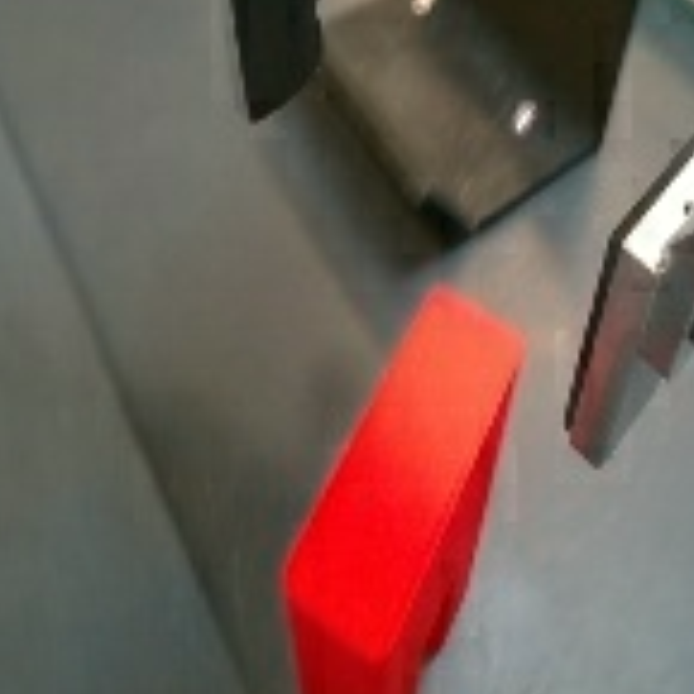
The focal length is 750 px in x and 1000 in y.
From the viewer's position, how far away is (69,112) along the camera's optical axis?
0.35m

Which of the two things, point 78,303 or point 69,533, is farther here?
point 78,303

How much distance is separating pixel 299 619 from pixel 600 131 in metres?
0.24

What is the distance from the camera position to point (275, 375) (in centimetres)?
28.6

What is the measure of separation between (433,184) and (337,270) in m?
0.05

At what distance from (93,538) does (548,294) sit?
184mm

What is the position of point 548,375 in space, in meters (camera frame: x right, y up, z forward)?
(0.077, -0.008, 0.283)

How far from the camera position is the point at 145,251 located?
0.32 metres

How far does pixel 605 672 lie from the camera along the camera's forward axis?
0.23m

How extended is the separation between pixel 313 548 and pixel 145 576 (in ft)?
0.32

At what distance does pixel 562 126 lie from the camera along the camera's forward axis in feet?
1.09

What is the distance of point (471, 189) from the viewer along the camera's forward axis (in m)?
0.32

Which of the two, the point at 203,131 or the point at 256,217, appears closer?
the point at 256,217

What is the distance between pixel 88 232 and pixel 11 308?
0.205 ft

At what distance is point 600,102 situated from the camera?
1.045 ft

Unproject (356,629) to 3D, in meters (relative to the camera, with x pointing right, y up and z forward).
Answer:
(0.002, -0.040, 0.140)

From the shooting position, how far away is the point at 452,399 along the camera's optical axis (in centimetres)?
16.1

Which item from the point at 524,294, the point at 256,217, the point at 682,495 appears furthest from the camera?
the point at 256,217

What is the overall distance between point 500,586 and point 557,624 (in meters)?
0.02

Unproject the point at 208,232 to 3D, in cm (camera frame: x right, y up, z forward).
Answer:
(-5.8, 3.6, 31.9)

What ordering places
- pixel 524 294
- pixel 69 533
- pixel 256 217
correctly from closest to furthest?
pixel 69 533 < pixel 524 294 < pixel 256 217

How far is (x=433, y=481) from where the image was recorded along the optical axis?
15.2 centimetres

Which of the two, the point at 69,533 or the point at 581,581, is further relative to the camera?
the point at 581,581
